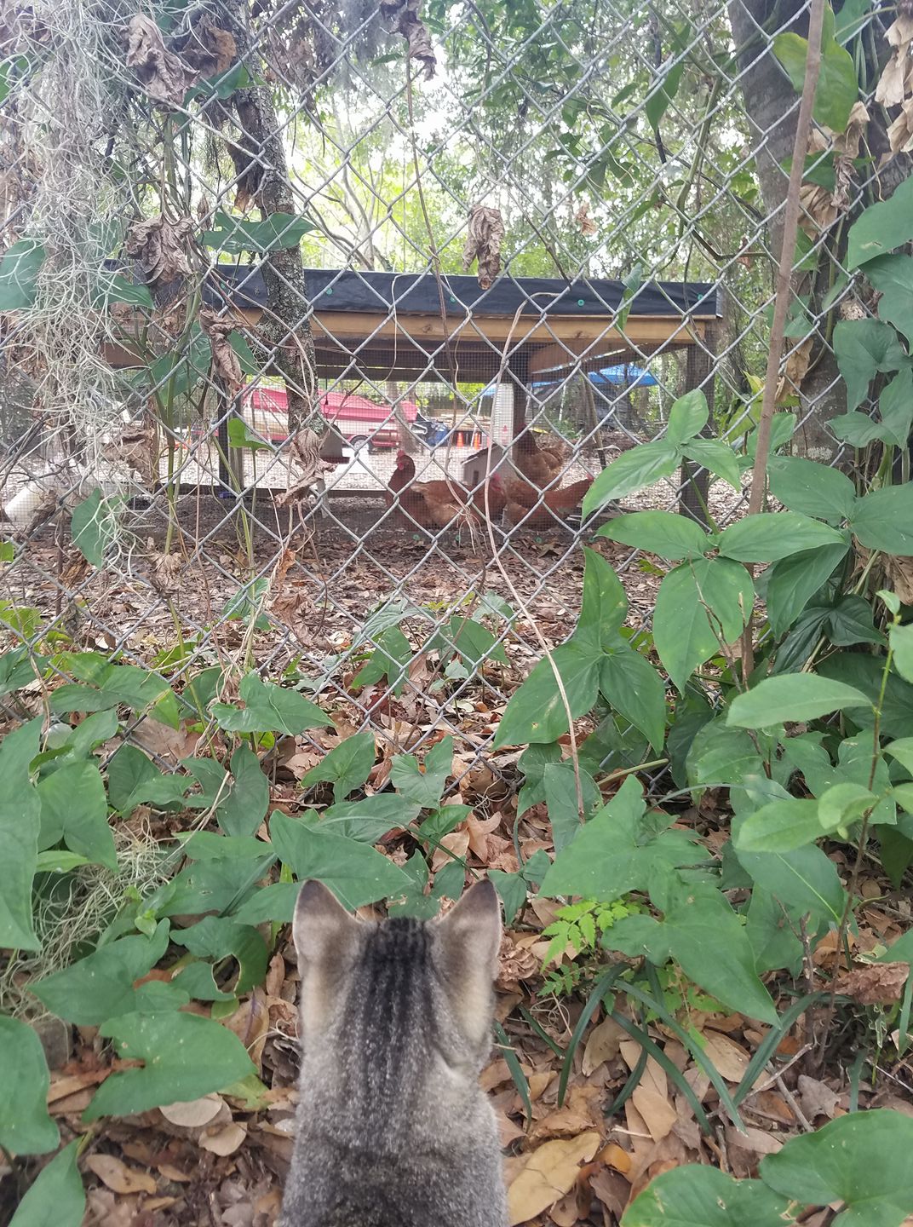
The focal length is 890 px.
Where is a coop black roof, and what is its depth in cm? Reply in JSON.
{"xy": [467, 293], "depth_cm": 344.3}
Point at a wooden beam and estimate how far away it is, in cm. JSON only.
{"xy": [504, 331], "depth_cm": 361.2}
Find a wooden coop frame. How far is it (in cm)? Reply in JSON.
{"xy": [485, 328], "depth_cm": 365.3}
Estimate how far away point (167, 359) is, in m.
1.760
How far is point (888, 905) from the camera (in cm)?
182.9
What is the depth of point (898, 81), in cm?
173.5
